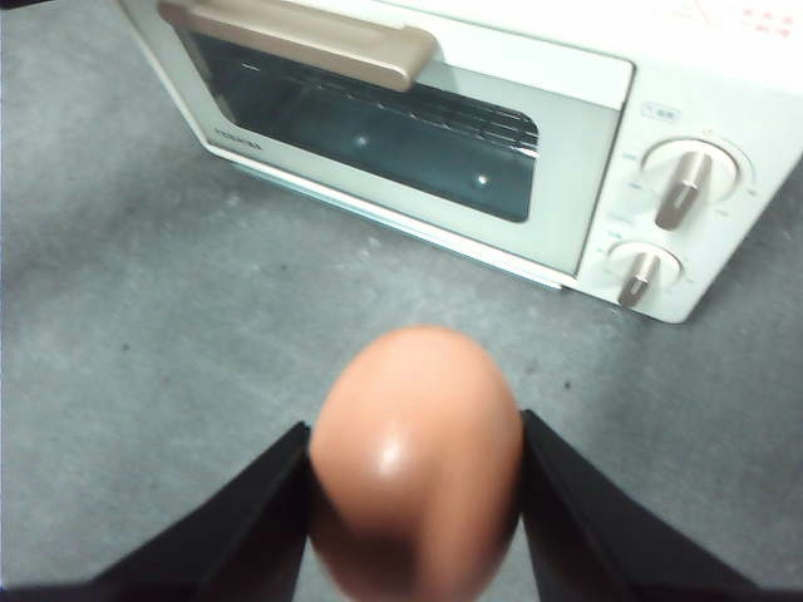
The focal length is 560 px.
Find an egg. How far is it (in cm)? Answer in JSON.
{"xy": [417, 439], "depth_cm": 9.3}
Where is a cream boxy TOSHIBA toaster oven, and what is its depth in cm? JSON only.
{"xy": [592, 147], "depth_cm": 24.8}
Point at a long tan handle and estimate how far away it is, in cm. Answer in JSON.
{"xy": [380, 55], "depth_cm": 23.0}
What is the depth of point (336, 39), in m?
0.237
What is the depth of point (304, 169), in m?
0.403
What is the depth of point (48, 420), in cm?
38.3
